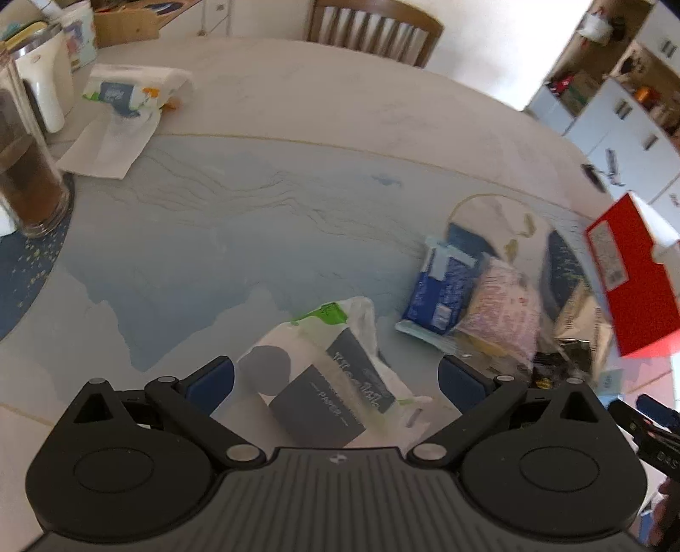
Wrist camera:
the depth at the surface at <406, 515>? Reply in plain English.
Answer:
Around 42 mm.
What is the depth value of the surface at <414, 329>? Reply in plain English.
Answer:
I'd estimate 229 mm.
camera to the surface at <341, 343> longer than camera to the surface at <116, 63>? Answer yes or no.
Answer:
No
How far is the surface at <585, 159> from me, looking through this camera? Reply in plain English.
Answer:
About 553 mm.
